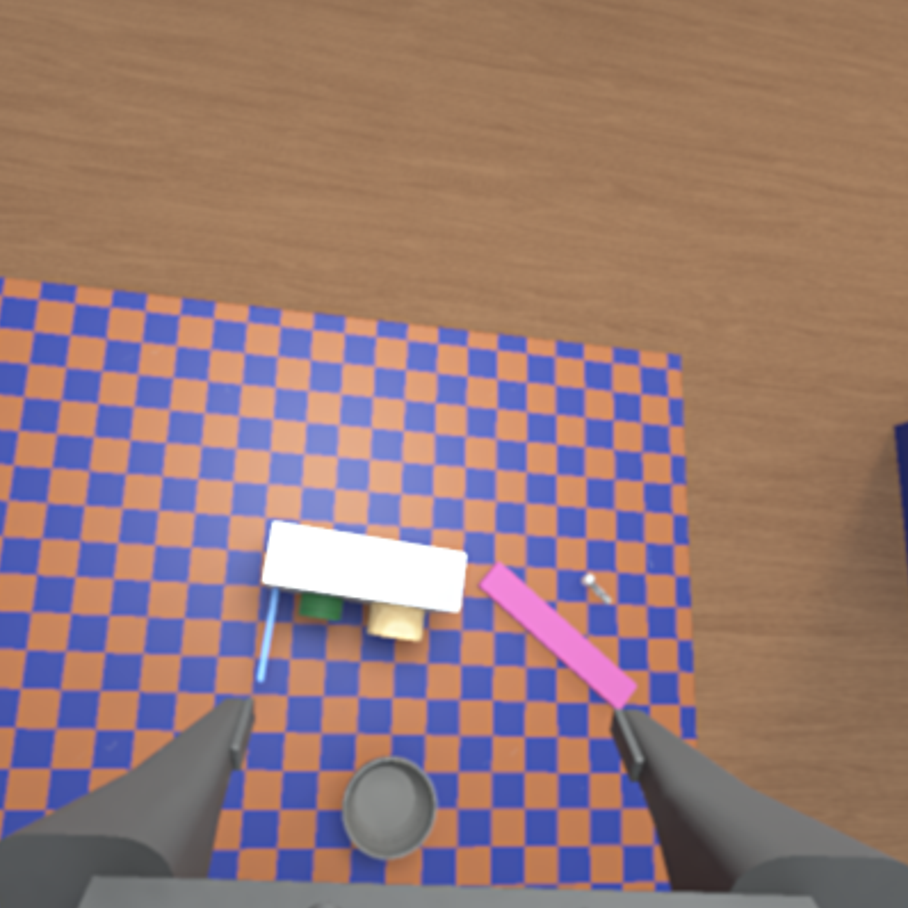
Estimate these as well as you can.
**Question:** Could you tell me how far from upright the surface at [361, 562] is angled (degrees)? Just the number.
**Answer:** 90

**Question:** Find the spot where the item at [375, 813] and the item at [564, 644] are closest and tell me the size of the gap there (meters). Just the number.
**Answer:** 0.133

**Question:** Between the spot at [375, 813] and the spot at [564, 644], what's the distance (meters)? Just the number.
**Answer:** 0.191

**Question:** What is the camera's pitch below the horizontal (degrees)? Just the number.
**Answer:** 69

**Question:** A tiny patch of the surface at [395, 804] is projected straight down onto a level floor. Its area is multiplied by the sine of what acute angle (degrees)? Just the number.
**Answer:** 90

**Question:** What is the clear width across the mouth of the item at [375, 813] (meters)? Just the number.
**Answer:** 0.063

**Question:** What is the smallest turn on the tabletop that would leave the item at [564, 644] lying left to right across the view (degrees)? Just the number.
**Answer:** 40

